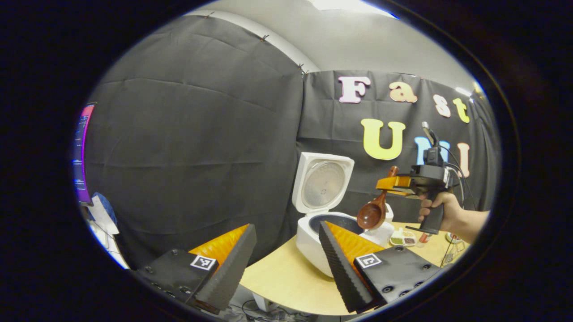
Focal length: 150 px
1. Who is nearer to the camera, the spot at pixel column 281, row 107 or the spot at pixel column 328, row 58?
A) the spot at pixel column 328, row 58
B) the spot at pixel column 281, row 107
B) the spot at pixel column 281, row 107
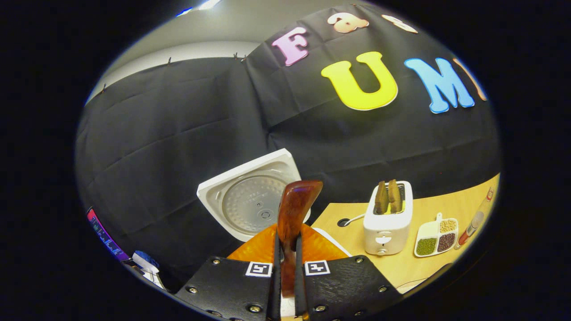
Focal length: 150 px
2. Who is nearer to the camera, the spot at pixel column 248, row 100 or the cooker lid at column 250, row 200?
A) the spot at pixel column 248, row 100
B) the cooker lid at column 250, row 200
B) the cooker lid at column 250, row 200
